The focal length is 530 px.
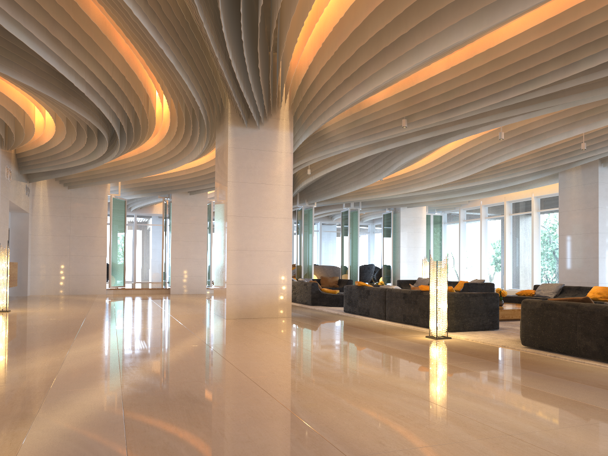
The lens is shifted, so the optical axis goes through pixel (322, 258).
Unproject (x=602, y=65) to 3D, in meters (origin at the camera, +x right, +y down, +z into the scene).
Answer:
(3.71, -2.55, 6.97)

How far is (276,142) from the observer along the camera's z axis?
9936mm

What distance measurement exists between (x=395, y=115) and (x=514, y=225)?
1146cm

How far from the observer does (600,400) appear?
3.75 meters

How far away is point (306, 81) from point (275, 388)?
599 cm

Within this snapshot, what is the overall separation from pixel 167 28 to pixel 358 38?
92.6 inches

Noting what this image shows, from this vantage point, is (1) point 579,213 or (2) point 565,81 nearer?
(2) point 565,81

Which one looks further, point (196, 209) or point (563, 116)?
point (196, 209)

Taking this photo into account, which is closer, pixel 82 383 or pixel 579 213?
pixel 82 383

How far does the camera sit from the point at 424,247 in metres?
22.3

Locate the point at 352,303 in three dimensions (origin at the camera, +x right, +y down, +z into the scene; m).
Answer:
(0.62, 0.91, 10.59)

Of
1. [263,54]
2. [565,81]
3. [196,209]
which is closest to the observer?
[565,81]

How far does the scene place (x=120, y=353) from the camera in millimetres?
5616

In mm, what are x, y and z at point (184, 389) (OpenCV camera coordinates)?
(-1039, 990, 3967)

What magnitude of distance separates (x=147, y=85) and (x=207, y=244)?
11.1 metres

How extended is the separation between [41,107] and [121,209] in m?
8.35

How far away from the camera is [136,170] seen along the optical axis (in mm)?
15054

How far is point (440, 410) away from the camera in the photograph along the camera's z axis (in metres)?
3.44

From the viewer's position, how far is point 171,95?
901 centimetres

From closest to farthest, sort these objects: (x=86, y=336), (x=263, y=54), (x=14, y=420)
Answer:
(x=14, y=420) → (x=86, y=336) → (x=263, y=54)

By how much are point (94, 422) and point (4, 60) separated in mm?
6005

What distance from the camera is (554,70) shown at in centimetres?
718

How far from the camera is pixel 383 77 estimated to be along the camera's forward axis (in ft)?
23.8
